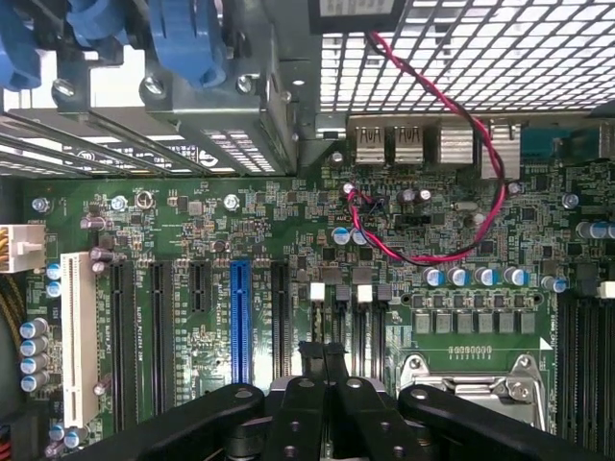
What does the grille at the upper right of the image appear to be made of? The grille appears to be made of metal.
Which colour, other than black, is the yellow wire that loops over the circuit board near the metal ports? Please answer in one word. Red.
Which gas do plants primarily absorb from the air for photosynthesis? Carbon dioxide.
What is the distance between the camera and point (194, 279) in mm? 188
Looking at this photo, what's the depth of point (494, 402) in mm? 185
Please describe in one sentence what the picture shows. The picture shows the inside of a computer case with a green circuit board, several expansion slots, a looping pair of wires and a black gripper at the bottom edge.
